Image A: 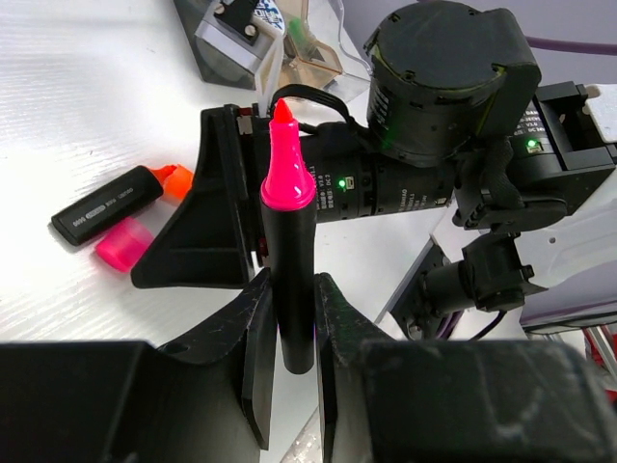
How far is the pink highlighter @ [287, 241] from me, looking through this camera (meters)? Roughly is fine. 0.11 m.
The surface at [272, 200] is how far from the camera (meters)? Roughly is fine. 0.10 m.
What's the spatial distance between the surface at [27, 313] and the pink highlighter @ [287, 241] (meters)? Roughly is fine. 0.19 m.
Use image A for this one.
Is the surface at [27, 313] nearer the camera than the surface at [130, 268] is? Yes.
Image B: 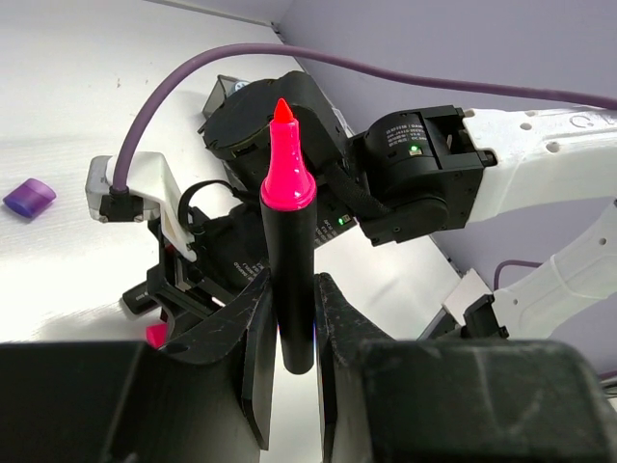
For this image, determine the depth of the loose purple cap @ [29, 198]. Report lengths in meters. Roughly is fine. 0.33 m.
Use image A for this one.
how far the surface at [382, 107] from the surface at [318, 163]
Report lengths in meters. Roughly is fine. 0.05 m.
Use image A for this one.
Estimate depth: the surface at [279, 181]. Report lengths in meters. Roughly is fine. 0.10 m.
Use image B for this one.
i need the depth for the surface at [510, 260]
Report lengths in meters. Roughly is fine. 0.75 m.
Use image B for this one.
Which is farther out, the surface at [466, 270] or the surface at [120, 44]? The surface at [466, 270].
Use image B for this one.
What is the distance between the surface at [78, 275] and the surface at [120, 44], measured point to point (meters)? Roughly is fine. 0.36 m.
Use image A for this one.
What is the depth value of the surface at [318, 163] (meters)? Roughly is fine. 0.21 m.
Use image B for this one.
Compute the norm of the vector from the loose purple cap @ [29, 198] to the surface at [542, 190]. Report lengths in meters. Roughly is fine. 0.41 m.
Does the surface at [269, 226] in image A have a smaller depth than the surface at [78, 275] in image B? Yes.
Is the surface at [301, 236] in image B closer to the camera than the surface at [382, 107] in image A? Yes.
